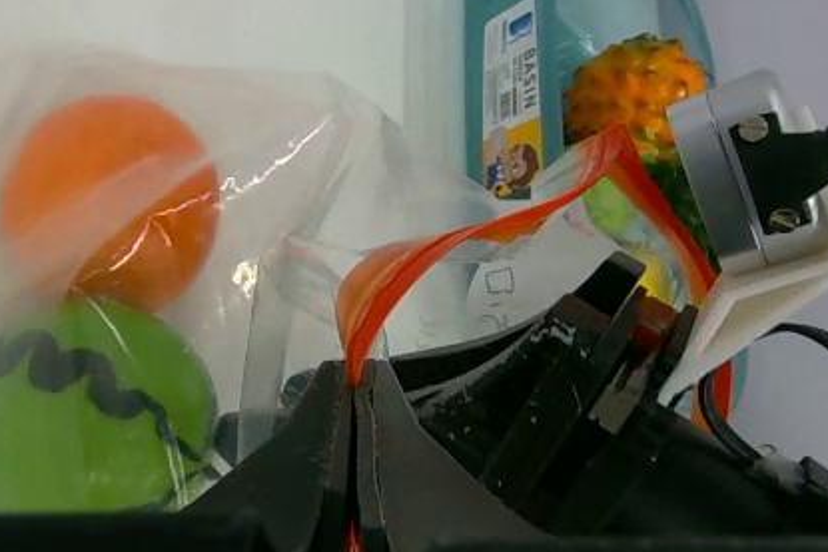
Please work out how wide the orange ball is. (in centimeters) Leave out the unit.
9.3
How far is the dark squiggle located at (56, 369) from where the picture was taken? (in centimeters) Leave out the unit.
27.2
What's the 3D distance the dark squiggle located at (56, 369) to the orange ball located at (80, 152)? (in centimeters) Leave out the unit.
9.2
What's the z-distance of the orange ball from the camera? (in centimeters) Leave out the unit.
31.1
